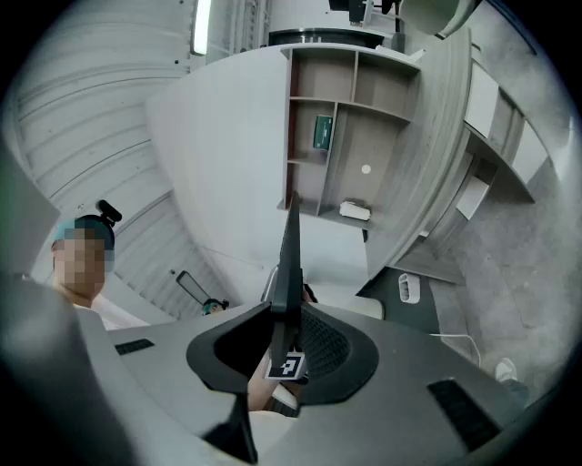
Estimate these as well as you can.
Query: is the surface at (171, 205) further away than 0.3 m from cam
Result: yes
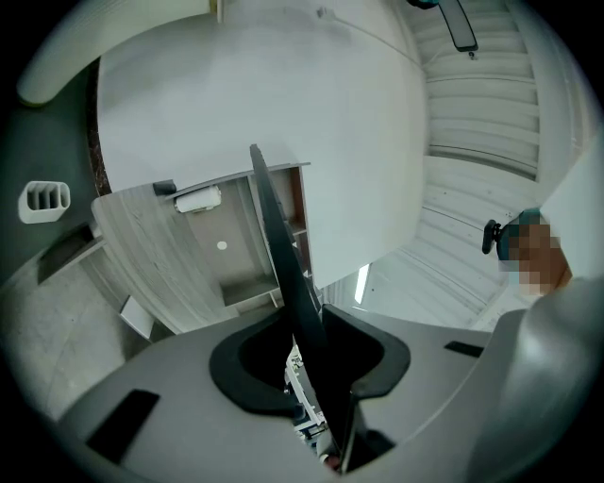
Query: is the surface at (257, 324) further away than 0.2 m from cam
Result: no
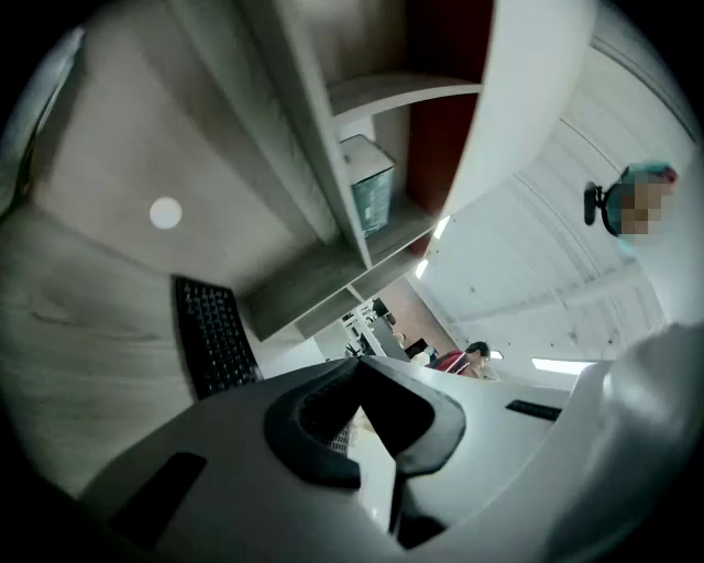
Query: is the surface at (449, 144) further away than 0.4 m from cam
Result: no
